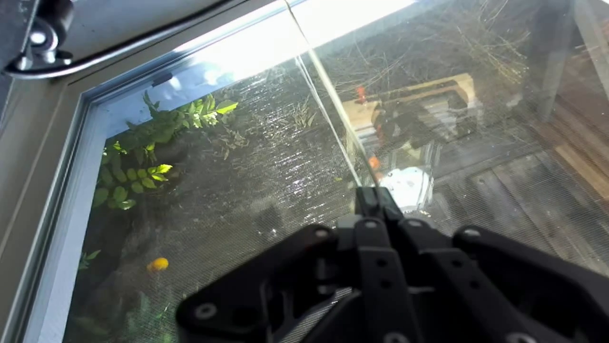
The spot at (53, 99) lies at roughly 48.3 cm from the camera.
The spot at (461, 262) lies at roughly 9.8 cm from the camera.
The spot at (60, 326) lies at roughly 35.7 cm from the camera.
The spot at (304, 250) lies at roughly 11.0 cm from the camera.
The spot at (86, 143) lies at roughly 47.5 cm from the camera.
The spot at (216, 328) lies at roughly 8.1 cm from the camera.
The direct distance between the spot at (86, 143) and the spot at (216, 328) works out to 48.9 cm.
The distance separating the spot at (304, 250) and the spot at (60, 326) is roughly 37.7 cm.
